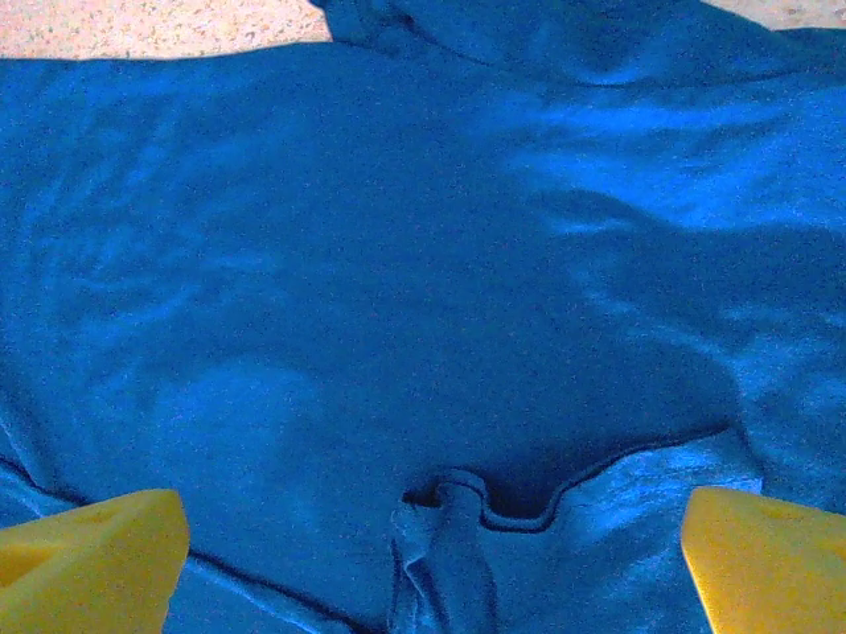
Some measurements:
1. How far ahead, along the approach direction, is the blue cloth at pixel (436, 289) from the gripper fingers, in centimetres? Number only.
14.5
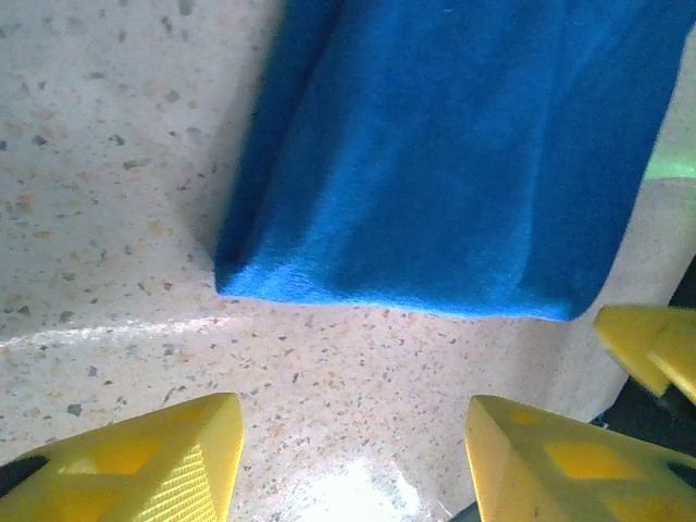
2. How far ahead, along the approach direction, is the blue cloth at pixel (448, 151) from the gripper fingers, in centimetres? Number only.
6.3
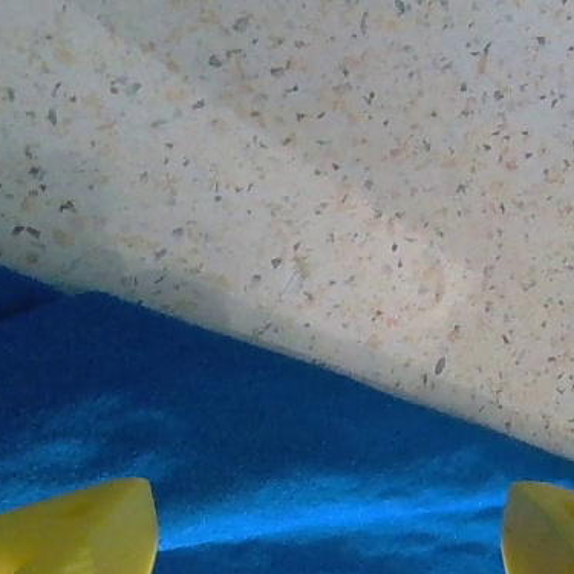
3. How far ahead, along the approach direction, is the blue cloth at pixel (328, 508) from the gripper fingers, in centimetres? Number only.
5.2
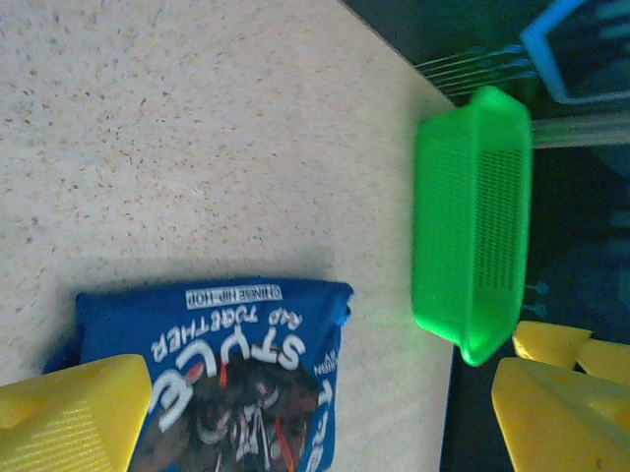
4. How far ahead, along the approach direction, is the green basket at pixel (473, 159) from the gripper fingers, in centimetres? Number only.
38.9
